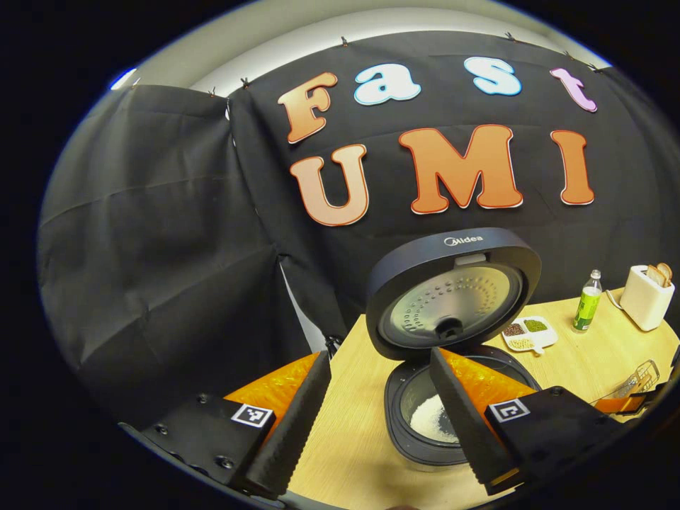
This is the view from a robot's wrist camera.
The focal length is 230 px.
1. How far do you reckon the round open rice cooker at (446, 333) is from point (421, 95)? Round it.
about 79 cm
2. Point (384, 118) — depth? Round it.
about 63 cm
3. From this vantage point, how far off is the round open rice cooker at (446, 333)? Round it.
about 29 cm
